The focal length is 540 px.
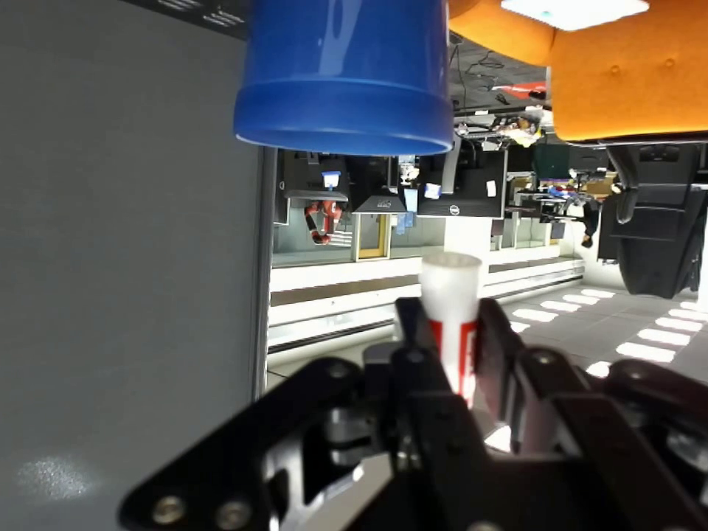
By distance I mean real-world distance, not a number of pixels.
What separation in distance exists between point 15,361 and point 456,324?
498mm

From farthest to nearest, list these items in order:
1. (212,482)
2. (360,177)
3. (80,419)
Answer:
(360,177) → (80,419) → (212,482)

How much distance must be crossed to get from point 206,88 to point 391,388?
0.612 m

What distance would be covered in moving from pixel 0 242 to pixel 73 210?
72 mm

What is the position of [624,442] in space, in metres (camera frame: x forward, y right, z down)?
(0.091, 0.045, 0.030)

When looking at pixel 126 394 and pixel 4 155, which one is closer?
pixel 4 155

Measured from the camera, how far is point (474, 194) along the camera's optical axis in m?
3.498

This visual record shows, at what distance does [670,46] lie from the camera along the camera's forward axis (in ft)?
6.475

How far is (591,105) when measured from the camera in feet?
7.235

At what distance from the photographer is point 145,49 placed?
0.585m

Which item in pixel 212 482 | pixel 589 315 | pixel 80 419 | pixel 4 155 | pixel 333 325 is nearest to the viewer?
pixel 212 482

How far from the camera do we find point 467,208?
11.537 ft

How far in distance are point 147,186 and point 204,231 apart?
0.092m

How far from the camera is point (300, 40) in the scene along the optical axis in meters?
0.181

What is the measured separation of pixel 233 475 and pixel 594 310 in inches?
297.32

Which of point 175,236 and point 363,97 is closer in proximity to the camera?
point 363,97

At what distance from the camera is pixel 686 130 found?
202.7 centimetres

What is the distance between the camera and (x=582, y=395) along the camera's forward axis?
4.11 inches

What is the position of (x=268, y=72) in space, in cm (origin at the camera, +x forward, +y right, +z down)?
(18.6, -2.9, -6.6)

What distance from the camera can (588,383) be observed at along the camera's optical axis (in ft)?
0.387

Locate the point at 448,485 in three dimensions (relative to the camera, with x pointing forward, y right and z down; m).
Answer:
(0.077, 0.013, 0.031)

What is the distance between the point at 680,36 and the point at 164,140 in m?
2.040
